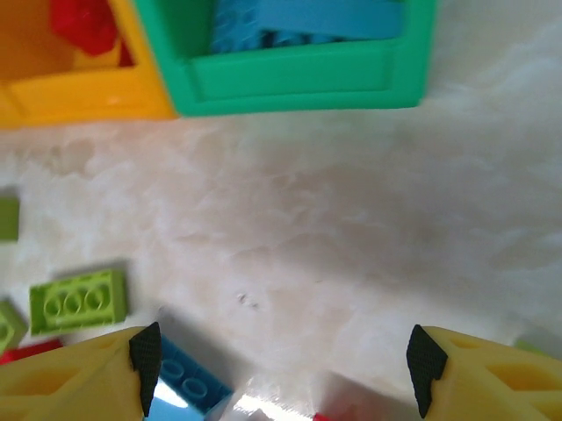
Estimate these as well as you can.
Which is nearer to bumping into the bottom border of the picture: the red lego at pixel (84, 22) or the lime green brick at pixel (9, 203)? the lime green brick
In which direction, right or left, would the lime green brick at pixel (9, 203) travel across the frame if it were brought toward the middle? right
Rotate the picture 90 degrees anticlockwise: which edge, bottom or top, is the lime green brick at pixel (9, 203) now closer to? bottom
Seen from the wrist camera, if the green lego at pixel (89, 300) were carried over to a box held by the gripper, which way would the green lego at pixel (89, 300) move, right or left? right
